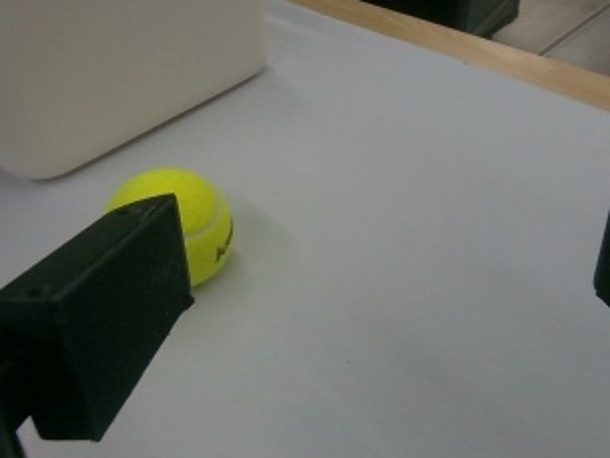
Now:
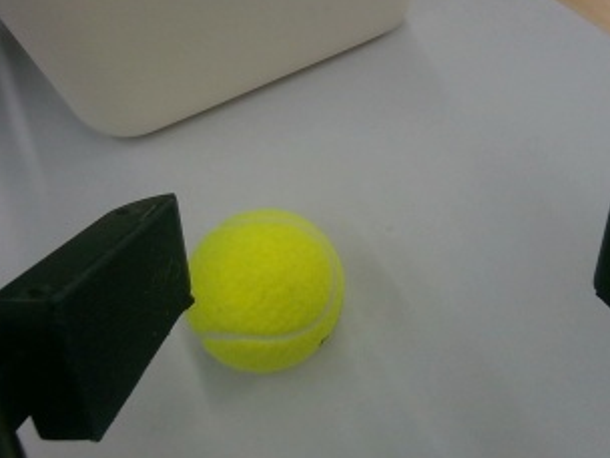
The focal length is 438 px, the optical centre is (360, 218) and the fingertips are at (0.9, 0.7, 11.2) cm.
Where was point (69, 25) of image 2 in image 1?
out of view
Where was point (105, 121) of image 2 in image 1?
[28, 166]
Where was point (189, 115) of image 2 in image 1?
[101, 155]
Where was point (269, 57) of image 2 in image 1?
[160, 98]
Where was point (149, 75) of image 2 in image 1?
[61, 118]
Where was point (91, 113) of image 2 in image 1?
[15, 160]
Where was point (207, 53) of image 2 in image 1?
[107, 97]
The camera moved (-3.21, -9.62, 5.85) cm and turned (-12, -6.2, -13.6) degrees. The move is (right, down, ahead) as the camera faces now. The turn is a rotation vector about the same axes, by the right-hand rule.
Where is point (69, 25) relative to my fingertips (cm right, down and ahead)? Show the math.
In image 1: out of view, so can't triangulate
Depth by eye: about 19.8 cm
Right of the camera: about -13.3 cm
Down from the camera: about -8.8 cm
From the fingertips = (right, down, depth) - fingertips = (-13.3, -8.8, 19.8) - (0.9, 0.7, 11.2) = (-14.2, -9.5, 8.6) cm
Would the fingertips close on that exact spot? no
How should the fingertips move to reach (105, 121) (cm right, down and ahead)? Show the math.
In image 1: (28, 166)
Lens distortion: small
Corrected for the turn = (28, 166) rotated by (12, 6.2, 13.6) degrees = (110, 5)
Shift in y = 5 - 121 = -116 px
Pixels from centre = 5 - 218 = -213 px
Depth = (focal length * move down - pixels from centre * move ahead) / shift = (438 * (-9.62) - (-213) * 5.85) / (-116) = (-4213.56 - (-1246.05)) / (-116) = -2967.51 / (-116) = 25.6 cm
Right of the camera: about -15.1 cm
Down from the camera: about -5.7 cm
From the fingertips = (right, down, depth) - fingertips = (-15.1, -5.7, 25.6) - (0.9, 0.7, 11.2) = (-16.0, -6.4, 14.4) cm
Would the fingertips close on that exact spot? no
